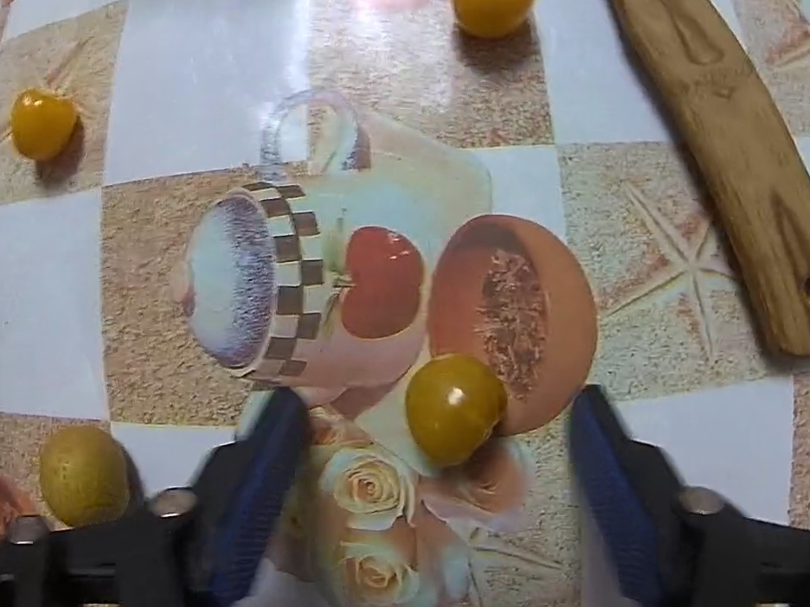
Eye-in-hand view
If a scanner bar swept this photo starting at its right side, which would it pass over later, the wooden paddle or the yellow tomato @ (455, 407)? The yellow tomato
Counting the yellow tomato @ (455, 407) and the wooden paddle, how many lie further left in the image than the wooden paddle: none or one? One
